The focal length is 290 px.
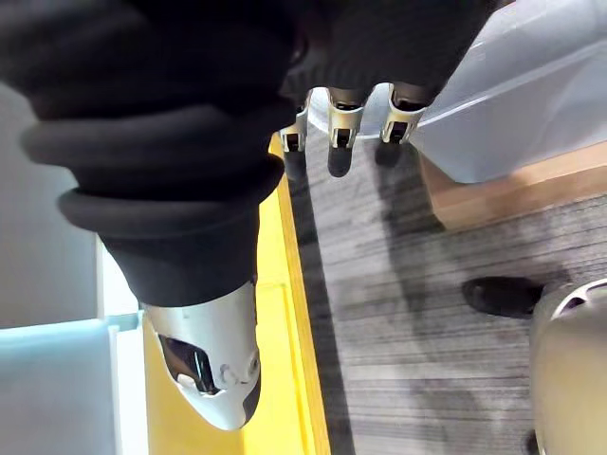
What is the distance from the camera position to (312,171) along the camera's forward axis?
0.751 m

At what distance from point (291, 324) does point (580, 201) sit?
0.519m

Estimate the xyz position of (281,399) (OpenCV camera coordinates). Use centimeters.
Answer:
(-2.7, 27.1, 48.3)

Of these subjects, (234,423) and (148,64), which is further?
(234,423)

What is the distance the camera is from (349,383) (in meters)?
0.642

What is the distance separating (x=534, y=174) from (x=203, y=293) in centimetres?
44.7

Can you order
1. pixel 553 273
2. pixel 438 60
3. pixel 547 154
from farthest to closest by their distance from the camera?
1. pixel 553 273
2. pixel 547 154
3. pixel 438 60

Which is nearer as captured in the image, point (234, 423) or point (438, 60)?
point (438, 60)

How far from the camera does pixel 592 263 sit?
0.459 m

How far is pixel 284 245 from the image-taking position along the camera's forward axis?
52.0cm

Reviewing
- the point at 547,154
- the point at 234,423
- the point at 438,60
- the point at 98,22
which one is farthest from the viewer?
the point at 547,154

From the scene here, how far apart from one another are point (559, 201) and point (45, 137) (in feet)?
2.125

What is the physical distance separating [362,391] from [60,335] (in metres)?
0.888

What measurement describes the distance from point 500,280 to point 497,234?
0.082 meters

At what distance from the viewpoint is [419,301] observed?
58.6 centimetres

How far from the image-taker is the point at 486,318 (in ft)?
1.727

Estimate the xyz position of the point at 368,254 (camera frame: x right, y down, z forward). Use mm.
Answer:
(160, 38, 649)

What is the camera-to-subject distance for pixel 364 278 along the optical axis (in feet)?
2.130

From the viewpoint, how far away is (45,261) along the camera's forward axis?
2.887ft

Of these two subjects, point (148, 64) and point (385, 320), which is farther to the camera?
point (385, 320)

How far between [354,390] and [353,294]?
20.7 centimetres

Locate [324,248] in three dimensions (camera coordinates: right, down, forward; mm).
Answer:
(68, 27, 708)

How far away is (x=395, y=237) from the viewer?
2.042ft
